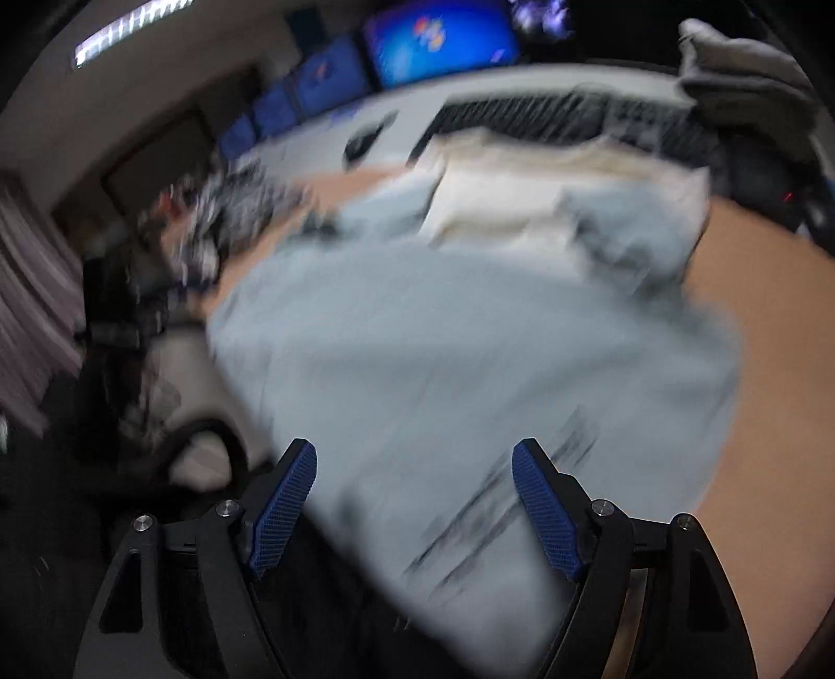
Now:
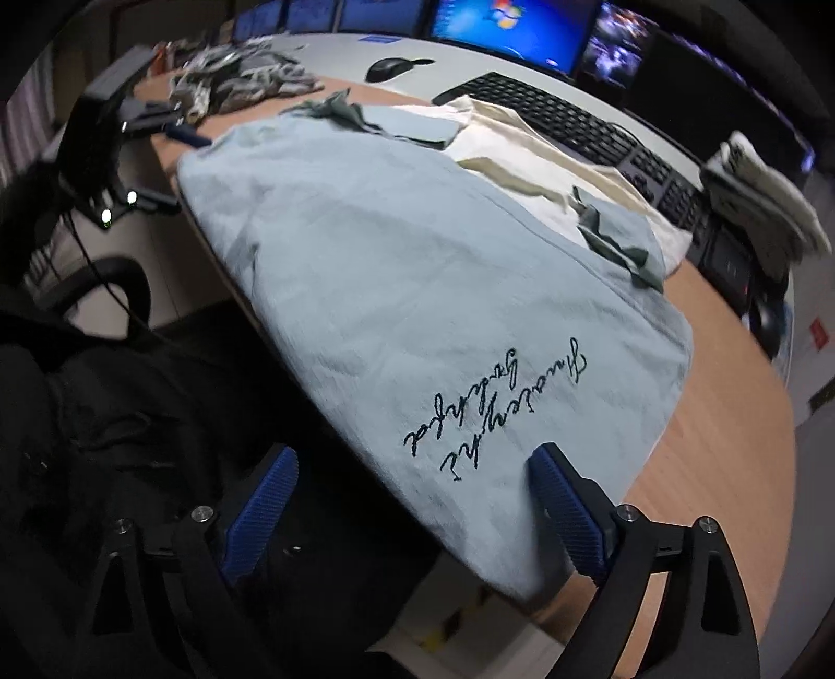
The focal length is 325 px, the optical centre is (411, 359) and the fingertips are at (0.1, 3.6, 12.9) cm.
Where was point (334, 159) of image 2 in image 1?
[321, 294]
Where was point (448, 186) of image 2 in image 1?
[424, 279]
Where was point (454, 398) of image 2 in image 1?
[453, 516]
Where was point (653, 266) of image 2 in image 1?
[661, 258]
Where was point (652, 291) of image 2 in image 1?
[668, 289]
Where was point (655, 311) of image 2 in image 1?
[676, 317]
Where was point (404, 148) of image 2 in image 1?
[380, 252]
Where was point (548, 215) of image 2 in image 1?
[537, 253]
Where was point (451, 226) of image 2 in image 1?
[432, 329]
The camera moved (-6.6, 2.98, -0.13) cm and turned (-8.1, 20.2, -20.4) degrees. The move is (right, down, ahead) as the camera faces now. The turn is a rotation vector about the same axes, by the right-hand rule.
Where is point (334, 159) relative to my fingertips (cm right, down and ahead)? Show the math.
Same point in image 1: (321, 294)
Lens distortion: too large to triangulate
Depth by eye ~ 21.8 cm
Right of the camera ~ -6.1 cm
Down from the camera ~ -16.0 cm
Offset = (right, down, depth) - fingertips = (-6.1, -16.0, 21.8) - (0.1, 3.6, 12.9) = (-6.2, -19.6, 8.9) cm
Between the fingers? no
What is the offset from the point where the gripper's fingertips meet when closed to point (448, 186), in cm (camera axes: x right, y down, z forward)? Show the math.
Same point in image 1: (424, 279)
Lens distortion: large, but it mostly cancels out here
With the camera's turn undone = (424, 279) rotated by (8.1, -20.2, 20.4) degrees = (345, 214)
Parallax in x = 345 - 448 = -103 px
Pixels from centre = 345 - 411 = -66 px
Depth = (focal length * move right - pixels from centre * move ahead) / parallax = (325 * (-6.6) - (-66) * (-0.13)) / (-103) = (-2145 - 8.58) / (-103) = -2153.58 / (-103) = 20.9 cm
Right of the camera ~ 2.7 cm
Down from the camera ~ -12.5 cm
Offset = (right, down, depth) - fingertips = (2.7, -12.5, 20.9) - (0.1, 3.6, 12.9) = (2.6, -16.1, 8.0) cm
Between the fingers? no
